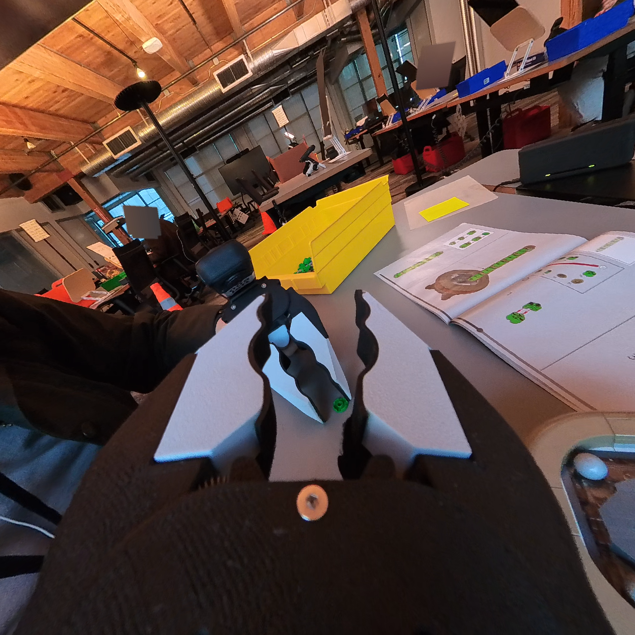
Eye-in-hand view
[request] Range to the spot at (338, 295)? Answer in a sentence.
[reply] The range from the camera to the spot at (338, 295) is 0.45 meters.
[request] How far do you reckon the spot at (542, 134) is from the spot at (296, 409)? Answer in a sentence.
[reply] The distance from the spot at (542, 134) to the spot at (296, 409) is 3.81 meters.
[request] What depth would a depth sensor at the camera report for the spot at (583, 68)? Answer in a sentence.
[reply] Seen from the camera, the spot at (583, 68) lies at a depth of 1.70 meters.
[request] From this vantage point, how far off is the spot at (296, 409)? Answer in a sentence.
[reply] Looking through the camera, the spot at (296, 409) is about 0.29 meters away.
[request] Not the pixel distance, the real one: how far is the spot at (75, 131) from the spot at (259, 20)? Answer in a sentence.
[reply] Going straight from the spot at (75, 131) to the spot at (259, 20) covers 4.02 meters.
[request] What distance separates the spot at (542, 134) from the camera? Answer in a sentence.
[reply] The distance from the camera to the spot at (542, 134) is 2.66 meters.
